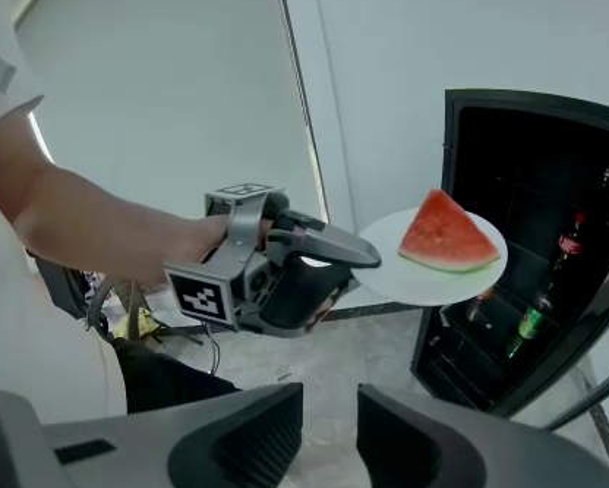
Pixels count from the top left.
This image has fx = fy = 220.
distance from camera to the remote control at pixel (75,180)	Can't see any remote control.
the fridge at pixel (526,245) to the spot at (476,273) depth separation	29.4 centimetres.
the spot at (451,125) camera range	35.3 centimetres.
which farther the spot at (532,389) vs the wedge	The spot at (532,389).
